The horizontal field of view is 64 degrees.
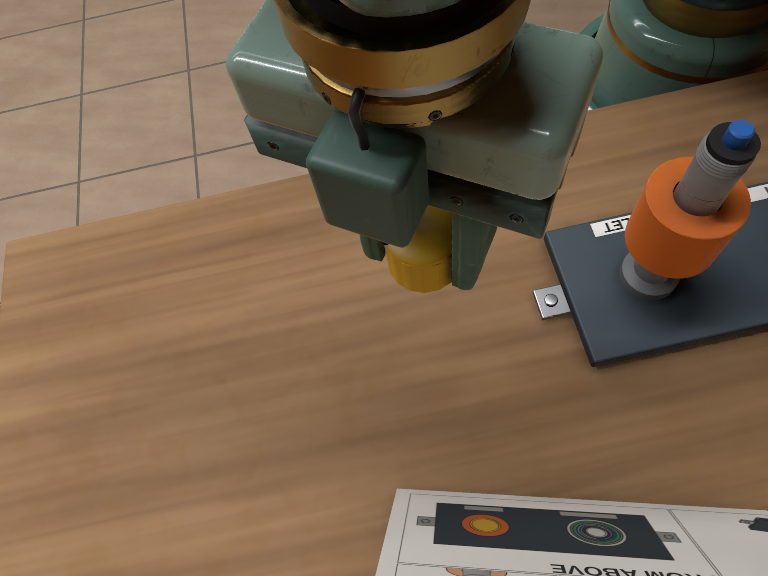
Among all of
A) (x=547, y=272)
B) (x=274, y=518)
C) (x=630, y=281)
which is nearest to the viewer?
(x=274, y=518)

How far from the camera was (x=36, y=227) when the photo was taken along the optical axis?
1.492 metres

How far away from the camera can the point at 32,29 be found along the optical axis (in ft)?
5.946

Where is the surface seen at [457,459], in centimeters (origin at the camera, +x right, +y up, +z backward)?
(5.0, -11.7, -41.7)

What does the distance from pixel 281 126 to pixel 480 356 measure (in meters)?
0.280

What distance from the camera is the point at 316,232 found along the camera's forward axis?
508mm

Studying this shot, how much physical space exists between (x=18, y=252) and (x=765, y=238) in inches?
23.70

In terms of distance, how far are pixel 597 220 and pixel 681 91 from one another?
0.164m

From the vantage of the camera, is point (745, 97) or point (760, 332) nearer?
point (760, 332)

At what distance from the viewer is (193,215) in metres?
0.528

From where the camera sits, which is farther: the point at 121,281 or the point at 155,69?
the point at 155,69

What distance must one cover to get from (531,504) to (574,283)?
0.162 metres

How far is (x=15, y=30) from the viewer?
5.964 ft

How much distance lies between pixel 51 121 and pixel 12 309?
4.463 ft

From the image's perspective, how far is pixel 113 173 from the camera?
1543 millimetres

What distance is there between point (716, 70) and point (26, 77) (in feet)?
5.879

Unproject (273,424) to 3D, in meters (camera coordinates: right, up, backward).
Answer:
(-0.079, -0.098, -0.441)

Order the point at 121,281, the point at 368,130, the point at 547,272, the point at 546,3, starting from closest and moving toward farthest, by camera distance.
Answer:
1. the point at 368,130
2. the point at 547,272
3. the point at 121,281
4. the point at 546,3

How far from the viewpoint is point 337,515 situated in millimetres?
409

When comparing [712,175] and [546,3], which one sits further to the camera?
[546,3]

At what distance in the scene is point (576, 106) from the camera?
6.78 inches

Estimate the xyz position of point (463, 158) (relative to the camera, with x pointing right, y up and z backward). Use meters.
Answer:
(0.024, 0.039, -0.183)

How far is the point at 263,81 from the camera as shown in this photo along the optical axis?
0.629 ft
